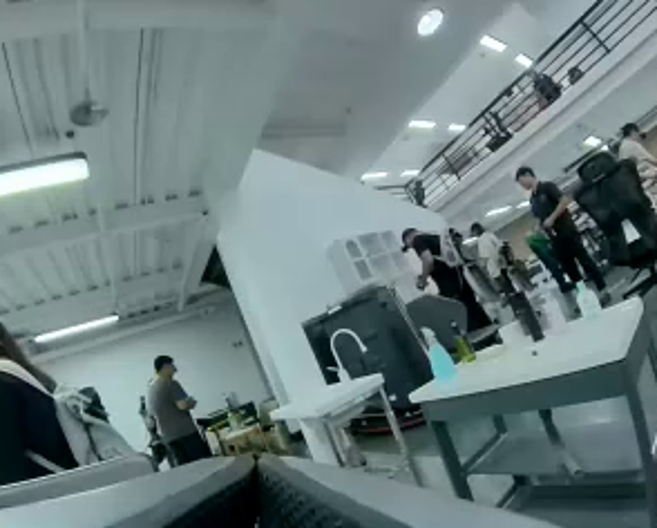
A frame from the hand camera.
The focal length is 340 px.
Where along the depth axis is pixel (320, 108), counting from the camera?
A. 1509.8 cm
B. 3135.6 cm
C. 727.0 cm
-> C
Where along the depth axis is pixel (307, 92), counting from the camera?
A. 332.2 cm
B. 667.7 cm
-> B
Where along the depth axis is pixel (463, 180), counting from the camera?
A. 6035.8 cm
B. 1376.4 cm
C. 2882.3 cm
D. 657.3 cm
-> D
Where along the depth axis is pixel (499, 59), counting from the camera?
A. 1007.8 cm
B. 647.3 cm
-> B
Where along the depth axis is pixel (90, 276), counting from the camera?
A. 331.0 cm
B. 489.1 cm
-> A
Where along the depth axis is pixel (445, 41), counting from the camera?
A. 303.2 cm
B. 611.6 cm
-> B
